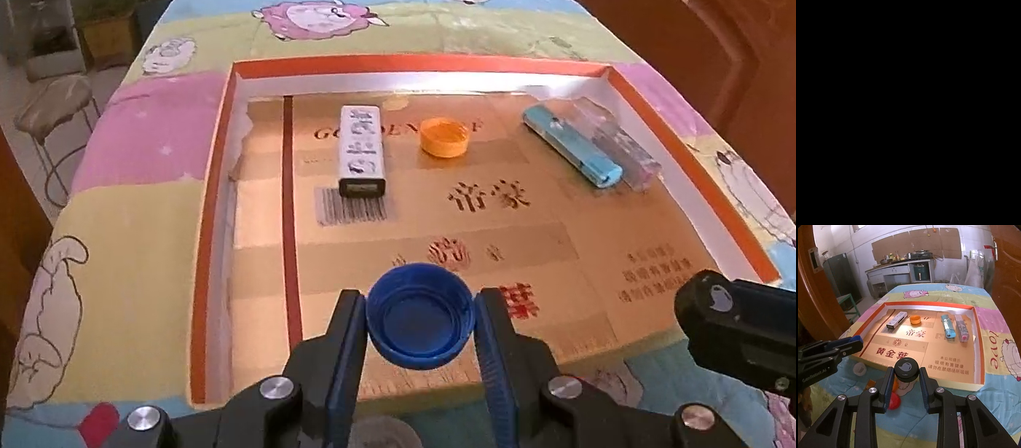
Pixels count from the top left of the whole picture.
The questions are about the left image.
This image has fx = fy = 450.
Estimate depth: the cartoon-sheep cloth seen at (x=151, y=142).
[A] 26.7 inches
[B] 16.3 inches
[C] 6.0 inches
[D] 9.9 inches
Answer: D
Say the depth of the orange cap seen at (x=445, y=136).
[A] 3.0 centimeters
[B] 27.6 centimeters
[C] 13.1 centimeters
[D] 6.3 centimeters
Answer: B
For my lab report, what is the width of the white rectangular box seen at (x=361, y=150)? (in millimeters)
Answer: 25 millimeters.
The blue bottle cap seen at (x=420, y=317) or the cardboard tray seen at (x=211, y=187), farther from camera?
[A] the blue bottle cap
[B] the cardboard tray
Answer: B
